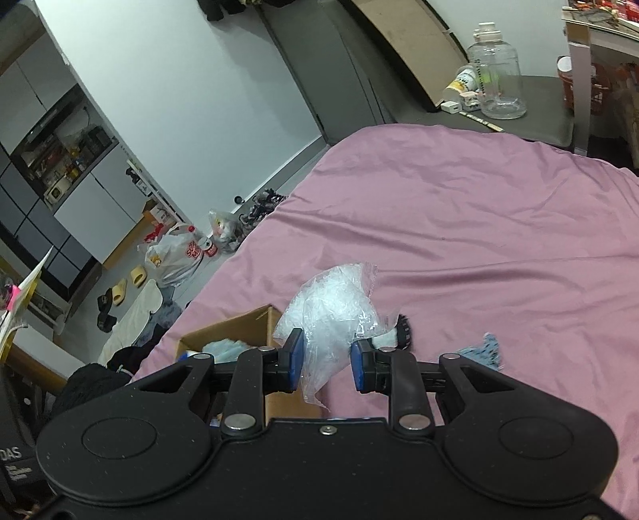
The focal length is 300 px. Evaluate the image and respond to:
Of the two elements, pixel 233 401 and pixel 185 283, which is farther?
pixel 185 283

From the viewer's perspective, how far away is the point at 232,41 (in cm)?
109.4

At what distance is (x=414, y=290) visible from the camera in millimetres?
334

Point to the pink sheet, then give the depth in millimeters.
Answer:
(479, 240), 339 millimeters

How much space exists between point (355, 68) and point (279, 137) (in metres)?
0.572

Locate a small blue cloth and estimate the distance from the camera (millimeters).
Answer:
[487,350], 232 millimeters

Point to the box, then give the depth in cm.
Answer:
[236, 323], 30.9 cm

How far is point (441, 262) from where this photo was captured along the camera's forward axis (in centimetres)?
34.2

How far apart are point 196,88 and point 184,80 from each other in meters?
0.076

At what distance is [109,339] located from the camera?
4.463ft

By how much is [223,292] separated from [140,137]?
1.027 meters

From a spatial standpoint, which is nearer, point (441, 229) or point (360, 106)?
point (441, 229)

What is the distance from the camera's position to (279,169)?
1.562 metres

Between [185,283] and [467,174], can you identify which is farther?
[185,283]

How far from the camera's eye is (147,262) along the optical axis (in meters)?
1.250

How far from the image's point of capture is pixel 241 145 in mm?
1364

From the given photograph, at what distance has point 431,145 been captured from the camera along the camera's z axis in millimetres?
490

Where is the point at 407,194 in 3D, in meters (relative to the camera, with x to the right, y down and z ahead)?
(0.123, -0.109, 0.441)

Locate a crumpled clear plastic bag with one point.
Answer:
(332,307)

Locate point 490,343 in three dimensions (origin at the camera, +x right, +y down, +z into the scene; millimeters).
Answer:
(146, 71, 235)

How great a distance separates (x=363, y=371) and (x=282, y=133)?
1606mm
